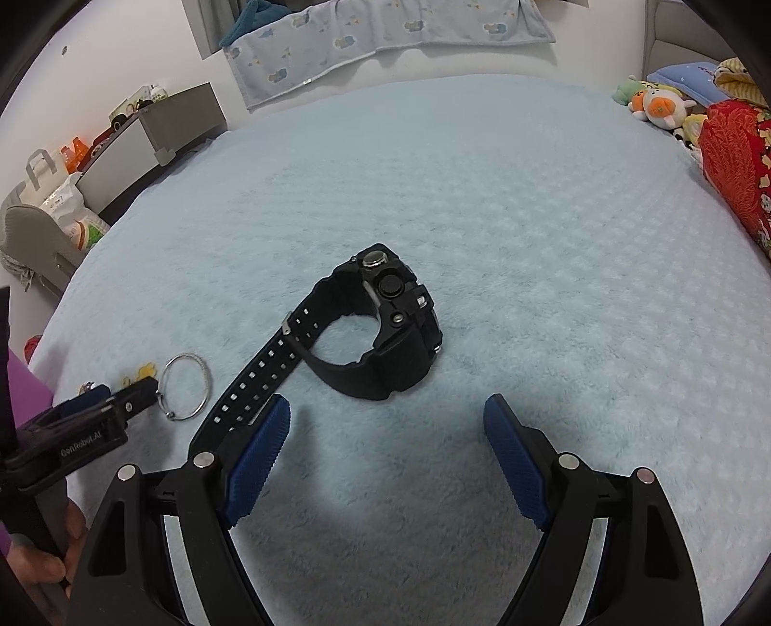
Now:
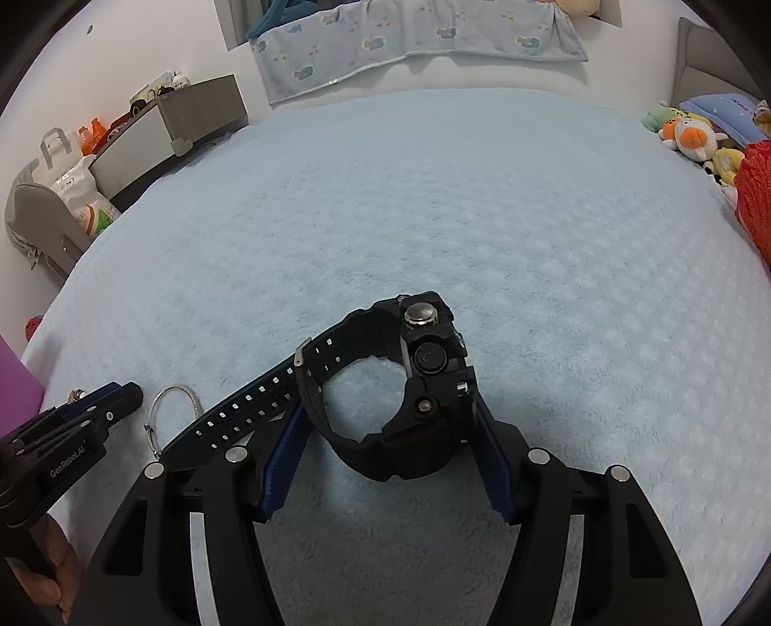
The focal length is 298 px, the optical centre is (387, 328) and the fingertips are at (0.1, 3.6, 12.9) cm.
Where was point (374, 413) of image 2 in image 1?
[355, 350]
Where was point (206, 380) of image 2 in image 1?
[213, 344]
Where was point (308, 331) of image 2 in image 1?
[297, 296]
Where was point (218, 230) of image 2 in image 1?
[212, 225]
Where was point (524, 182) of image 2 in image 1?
[484, 160]
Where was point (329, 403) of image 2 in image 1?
[319, 352]
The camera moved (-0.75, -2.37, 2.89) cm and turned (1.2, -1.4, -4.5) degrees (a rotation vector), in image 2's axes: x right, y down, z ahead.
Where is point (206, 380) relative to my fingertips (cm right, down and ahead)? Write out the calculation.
Match in image 1: (213, 344)
Lens distortion: too large to triangulate
Depth by eye ≈ 14.0 cm
Right of the camera ≈ -9.9 cm
Down from the camera ≈ 2.9 cm
From the fingertips = (right, down, depth) - fingertips = (-9.9, 2.9, 14.0) - (0.1, 3.6, 12.9) = (-10.0, -0.7, 1.1) cm
Between the fingers? no
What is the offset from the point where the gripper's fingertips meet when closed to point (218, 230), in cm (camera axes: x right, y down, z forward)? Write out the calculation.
Match in image 1: (212, 225)
Lens distortion: too large to triangulate
Depth by eye ≈ 25.8 cm
Right of the camera ≈ -17.4 cm
Down from the camera ≈ -10.1 cm
From the fingertips = (right, down, depth) - fingertips = (-17.4, -10.1, 25.8) - (0.1, 3.6, 12.9) = (-17.5, -13.7, 12.9) cm
Between the fingers? no
